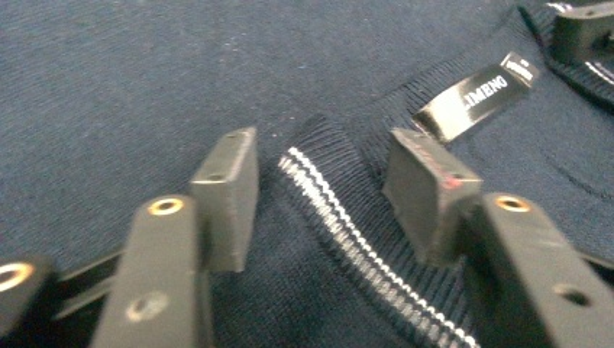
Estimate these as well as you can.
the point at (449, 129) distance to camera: 12.0 centimeters
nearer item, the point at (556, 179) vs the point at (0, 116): the point at (0, 116)
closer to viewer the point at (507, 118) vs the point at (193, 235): the point at (193, 235)
